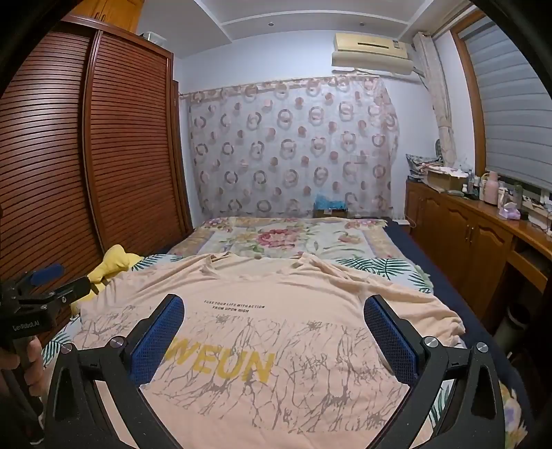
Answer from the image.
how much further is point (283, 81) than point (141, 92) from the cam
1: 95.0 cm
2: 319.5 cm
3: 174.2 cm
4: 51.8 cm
1
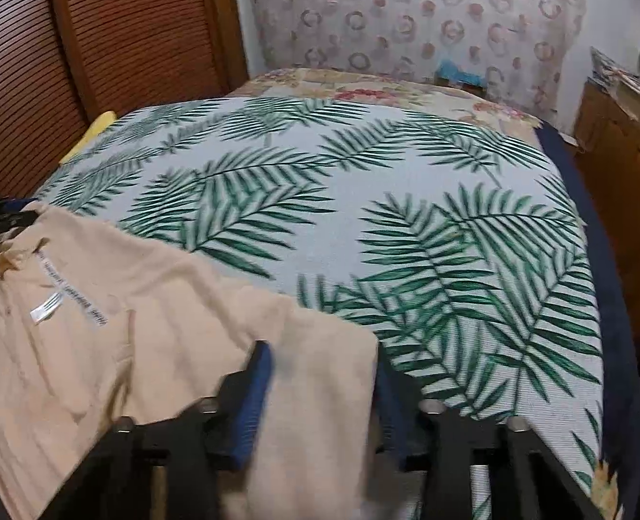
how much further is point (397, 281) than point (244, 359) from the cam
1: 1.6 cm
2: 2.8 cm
2
